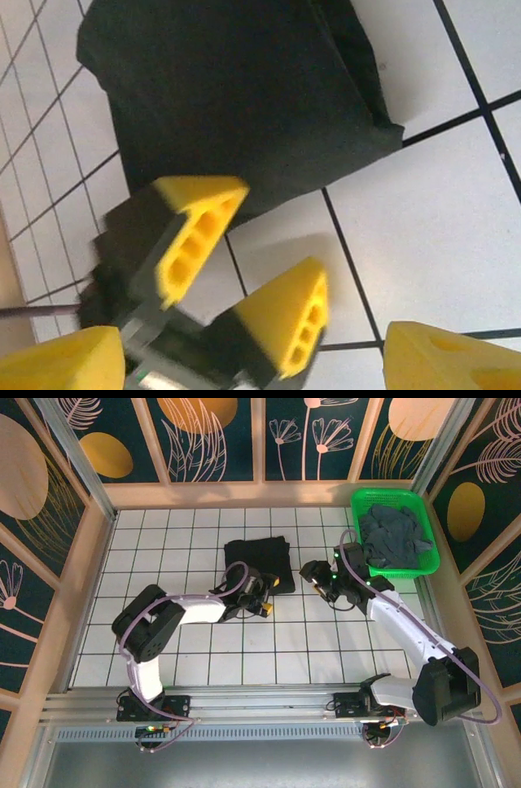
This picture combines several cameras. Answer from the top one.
Prompt: Robot, how far are your fingertips from the black t-shirt at 221,57 (centimeters)? Just the number.
Response: 23.6

